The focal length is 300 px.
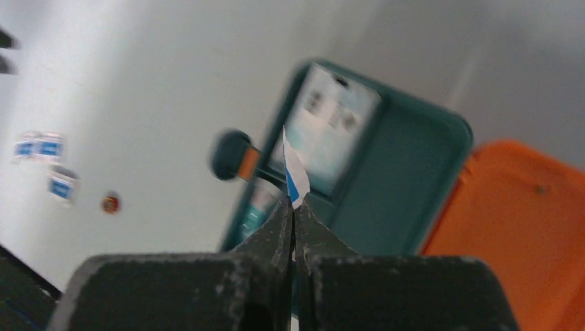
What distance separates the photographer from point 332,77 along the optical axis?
0.823 ft

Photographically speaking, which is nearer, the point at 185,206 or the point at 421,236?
the point at 421,236

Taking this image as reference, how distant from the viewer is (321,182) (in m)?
0.27

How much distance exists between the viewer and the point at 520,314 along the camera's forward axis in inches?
10.99

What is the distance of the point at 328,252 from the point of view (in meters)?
0.08

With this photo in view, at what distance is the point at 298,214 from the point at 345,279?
0.08 m

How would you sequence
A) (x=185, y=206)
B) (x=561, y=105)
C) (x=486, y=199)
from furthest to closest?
1. (x=185, y=206)
2. (x=561, y=105)
3. (x=486, y=199)

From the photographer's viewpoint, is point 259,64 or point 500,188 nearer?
point 500,188

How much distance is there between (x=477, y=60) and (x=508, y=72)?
0.04 metres

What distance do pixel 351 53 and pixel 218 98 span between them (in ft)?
0.61

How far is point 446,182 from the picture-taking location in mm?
237

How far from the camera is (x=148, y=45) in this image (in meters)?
0.42

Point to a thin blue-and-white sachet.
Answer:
[295, 169]

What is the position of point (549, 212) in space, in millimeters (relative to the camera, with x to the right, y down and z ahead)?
(230, 42, 265)

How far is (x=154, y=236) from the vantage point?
17.17 inches

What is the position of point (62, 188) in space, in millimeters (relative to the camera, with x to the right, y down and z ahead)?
(-365, 34, 461)

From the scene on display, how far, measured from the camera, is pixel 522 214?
26.7 cm

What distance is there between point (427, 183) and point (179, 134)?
327 millimetres
